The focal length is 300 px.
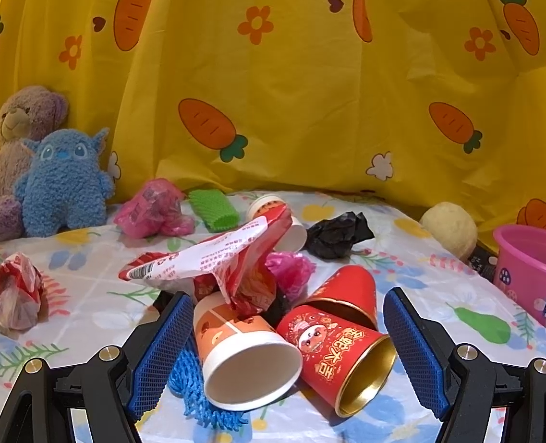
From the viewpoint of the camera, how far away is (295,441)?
16.7 cm

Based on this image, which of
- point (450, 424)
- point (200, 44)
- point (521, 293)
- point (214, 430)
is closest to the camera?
point (450, 424)

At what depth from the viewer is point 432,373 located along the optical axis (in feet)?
0.220

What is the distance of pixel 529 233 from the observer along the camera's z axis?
1.292 feet

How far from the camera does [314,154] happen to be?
0.552 m

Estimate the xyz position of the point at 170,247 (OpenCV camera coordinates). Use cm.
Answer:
(-15.5, 4.0, 42.0)

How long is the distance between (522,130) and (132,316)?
864 mm

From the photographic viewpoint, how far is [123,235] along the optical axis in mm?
432

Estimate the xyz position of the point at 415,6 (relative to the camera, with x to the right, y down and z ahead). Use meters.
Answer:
(0.312, -0.486, 0.466)

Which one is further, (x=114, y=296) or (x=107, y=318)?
(x=114, y=296)

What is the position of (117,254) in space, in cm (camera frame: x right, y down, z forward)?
(-23.1, 4.9, 38.8)

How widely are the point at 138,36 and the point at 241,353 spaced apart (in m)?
0.580

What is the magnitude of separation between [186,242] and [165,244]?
3.3cm

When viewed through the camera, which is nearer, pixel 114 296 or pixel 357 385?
pixel 357 385

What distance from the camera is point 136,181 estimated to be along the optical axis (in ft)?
1.661

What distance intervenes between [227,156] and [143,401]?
1.870 ft

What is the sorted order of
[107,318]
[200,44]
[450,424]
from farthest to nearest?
[200,44]
[107,318]
[450,424]

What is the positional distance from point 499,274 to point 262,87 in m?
0.534

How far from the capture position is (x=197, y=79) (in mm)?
522

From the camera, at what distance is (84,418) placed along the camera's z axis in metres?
0.153

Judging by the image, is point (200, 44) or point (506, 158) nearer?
point (200, 44)

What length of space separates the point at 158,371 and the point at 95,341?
220 mm

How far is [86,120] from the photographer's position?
1.593ft
